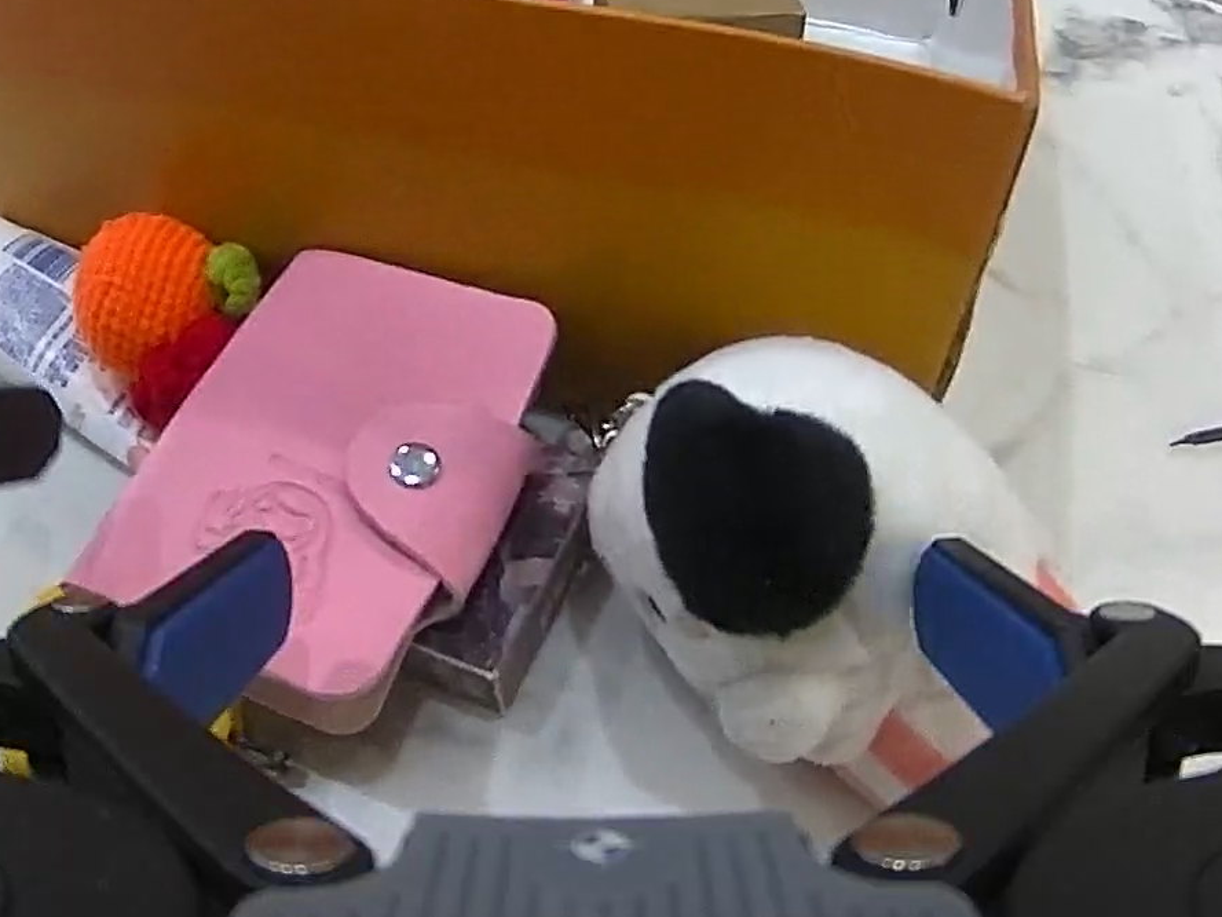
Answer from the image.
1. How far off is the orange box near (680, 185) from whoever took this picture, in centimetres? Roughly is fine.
21 centimetres from the camera.
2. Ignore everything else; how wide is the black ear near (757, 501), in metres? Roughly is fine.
The black ear near (757, 501): about 0.04 metres.
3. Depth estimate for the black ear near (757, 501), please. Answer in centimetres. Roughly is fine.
Close to 16 centimetres.
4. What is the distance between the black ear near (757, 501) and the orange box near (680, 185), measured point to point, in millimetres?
Straight line: 76 millimetres.
